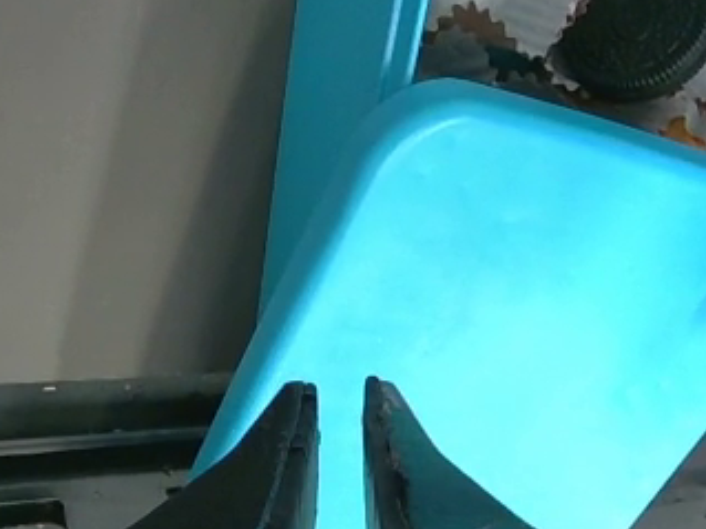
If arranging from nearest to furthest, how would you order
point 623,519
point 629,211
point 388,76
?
point 388,76, point 629,211, point 623,519

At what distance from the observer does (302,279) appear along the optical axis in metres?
0.20

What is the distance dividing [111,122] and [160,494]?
0.467 ft

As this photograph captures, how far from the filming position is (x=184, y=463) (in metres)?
0.30

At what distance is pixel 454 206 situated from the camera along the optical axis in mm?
200

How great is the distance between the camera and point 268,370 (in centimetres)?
21.1

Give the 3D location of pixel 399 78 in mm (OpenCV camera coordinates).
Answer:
(10, -41, 192)

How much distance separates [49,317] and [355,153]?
11.4 cm

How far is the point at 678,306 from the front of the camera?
259 mm

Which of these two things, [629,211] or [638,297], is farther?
[638,297]

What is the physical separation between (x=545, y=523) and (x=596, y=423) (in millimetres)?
45

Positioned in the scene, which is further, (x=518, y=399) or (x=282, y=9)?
(x=518, y=399)

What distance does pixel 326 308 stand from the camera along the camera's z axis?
0.20 meters

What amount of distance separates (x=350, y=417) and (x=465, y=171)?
0.07m

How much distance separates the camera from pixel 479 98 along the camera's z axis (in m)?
0.19

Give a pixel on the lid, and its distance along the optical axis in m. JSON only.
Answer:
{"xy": [565, 310], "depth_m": 0.240}

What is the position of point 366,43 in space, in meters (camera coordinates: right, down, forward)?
(0.003, -0.050, 0.198)

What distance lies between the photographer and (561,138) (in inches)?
7.93
